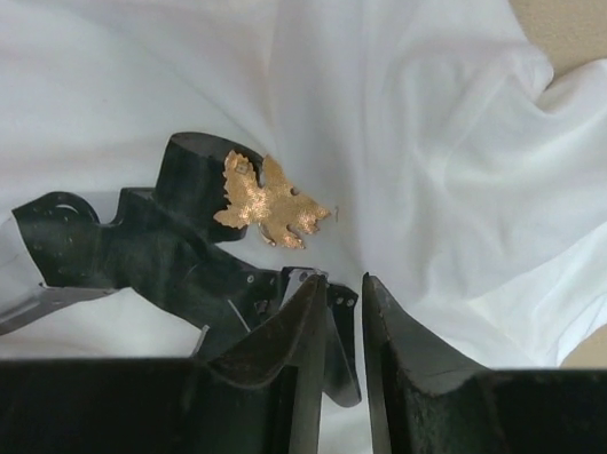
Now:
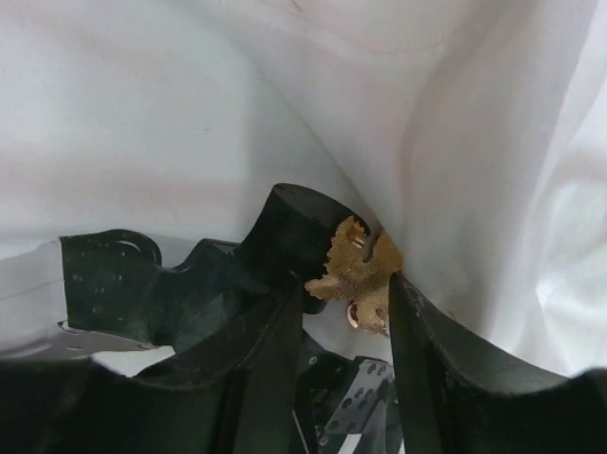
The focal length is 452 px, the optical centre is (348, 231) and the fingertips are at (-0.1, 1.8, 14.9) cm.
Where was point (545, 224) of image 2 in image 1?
[403, 102]
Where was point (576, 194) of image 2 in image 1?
[422, 69]
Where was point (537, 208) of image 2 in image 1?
[385, 91]
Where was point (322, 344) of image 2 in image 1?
[253, 264]
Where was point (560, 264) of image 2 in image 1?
[435, 136]
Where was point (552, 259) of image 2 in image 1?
[426, 132]
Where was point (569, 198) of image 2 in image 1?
[418, 74]
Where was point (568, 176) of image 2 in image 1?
[412, 57]
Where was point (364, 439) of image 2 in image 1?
[326, 344]
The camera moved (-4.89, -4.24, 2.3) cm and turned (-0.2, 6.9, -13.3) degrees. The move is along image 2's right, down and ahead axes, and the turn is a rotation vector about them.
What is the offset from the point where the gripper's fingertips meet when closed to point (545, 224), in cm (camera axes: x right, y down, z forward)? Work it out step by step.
In image 1: (403, 102)
Lens distortion: small
With the camera's turn undone = (403, 102) rotated by (0.2, -6.9, 13.3) degrees = (377, 111)
Parallax in x = 377 − 545 = -168 px
Pixels from centre = 377 − 348 = 29 px
Depth = (focal length × move right − pixels from centre × move ahead) / parallax = (452 × (-4.89) − 29 × 2.3) / (-168) = (-2210.28 − 66.7) / (-168) = -2276.98 / (-168) = 13.6 cm
Right of the camera = (x − centre x) × depth / focal length = (545 − 348) × 13.6 / 452 = 5.9 cm
Down from the camera = (y − centre y) × depth / focal length = (224 − 231) × 13.6 / 452 = -0.2 cm
Offset = (right, down, depth) − fingertips = (5.9, -0.2, 13.6) − (-0.1, 1.8, 14.9) = (6.0, -2.0, -1.3) cm
Would closing now pinch that exact spot? no
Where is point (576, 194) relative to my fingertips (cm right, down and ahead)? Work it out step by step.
In image 1: (422, 69)
Lens distortion: small
With the camera's turn undone = (422, 69) rotated by (0.2, -6.9, 13.3) degrees = (402, 85)
Parallax in x = 402 − 576 = -174 px
Pixels from centre = 402 − 348 = 54 px
Depth = (focal length × move right − pixels from centre × move ahead) / parallax = (452 × (-4.89) − 54 × 2.3) / (-174) = (-2210.28 − 124.2) / (-174) = -2334.48 / (-174) = 13.4 cm
Right of the camera = (x − centre x) × depth / focal length = (576 − 348) × 13.4 / 452 = 6.8 cm
Down from the camera = (y − centre y) × depth / focal length = (194 − 231) × 13.4 / 452 = -1.1 cm
Offset = (right, down, depth) − fingertips = (6.8, -1.1, 13.4) − (-0.1, 1.8, 14.9) = (6.9, -2.9, -1.5) cm
Would closing now pinch that exact spot? no
